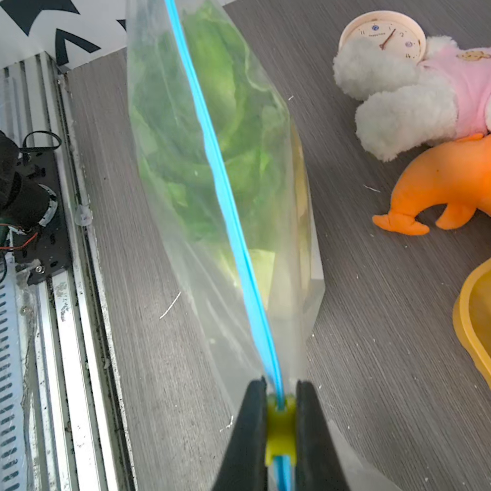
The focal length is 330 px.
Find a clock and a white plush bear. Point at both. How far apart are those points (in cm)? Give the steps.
Clock: pixel (391, 28), depth: about 49.5 cm
White plush bear: pixel (470, 92), depth: about 36.6 cm
Difference across the image: about 13.9 cm
Depth difference = 49.5 - 36.6 = 12.9 cm
Straight-line distance = sqrt(difference across the image^2 + depth difference^2) = sqrt(13.9^2 + 12.9^2) = 19.0 cm
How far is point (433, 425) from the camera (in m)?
0.335
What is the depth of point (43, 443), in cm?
37.0
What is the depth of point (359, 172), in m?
0.448
